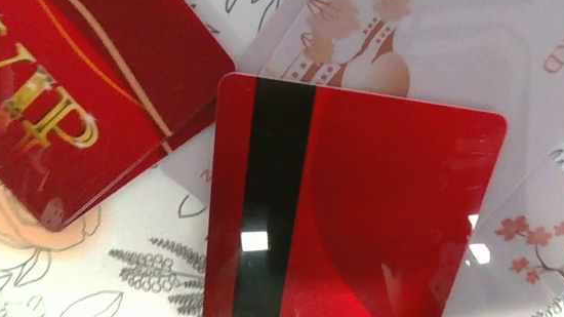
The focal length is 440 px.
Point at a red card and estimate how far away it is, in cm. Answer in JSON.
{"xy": [353, 170], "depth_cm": 8.6}
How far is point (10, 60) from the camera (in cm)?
8.2
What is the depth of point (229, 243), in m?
0.09
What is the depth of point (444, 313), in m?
0.10
